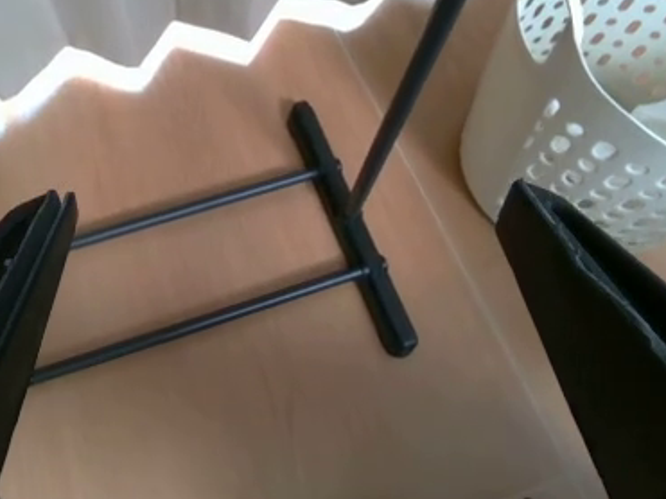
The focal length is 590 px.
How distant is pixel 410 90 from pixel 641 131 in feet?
0.71

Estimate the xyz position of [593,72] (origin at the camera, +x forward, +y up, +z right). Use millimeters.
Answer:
(969, 274, 395)

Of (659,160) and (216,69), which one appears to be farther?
(216,69)

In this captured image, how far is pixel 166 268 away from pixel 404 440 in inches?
14.95

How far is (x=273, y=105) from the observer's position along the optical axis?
91.9 cm

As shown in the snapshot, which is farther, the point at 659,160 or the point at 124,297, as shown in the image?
the point at 124,297

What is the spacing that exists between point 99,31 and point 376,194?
1.539 feet

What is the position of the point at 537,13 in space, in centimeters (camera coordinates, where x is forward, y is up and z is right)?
(78.0, 29.9, 25.3)

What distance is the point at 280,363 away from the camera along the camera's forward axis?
76.7 cm

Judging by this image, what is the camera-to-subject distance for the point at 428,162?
92.5cm

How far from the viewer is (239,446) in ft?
2.36

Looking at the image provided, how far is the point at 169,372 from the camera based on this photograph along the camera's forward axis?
0.73 meters

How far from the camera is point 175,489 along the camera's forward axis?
0.69 meters

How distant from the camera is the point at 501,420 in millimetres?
792

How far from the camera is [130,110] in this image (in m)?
0.87

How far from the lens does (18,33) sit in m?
0.74

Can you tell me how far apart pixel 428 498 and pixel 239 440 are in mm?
236

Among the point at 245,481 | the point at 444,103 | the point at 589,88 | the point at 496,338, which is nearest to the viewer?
the point at 589,88

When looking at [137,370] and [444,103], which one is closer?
[137,370]

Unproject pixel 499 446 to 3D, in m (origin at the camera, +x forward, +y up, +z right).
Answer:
(0.780, -0.244, 0.202)

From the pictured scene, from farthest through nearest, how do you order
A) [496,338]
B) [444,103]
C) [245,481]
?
[444,103] > [496,338] > [245,481]

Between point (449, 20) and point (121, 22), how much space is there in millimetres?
514

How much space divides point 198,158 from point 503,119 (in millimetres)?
420
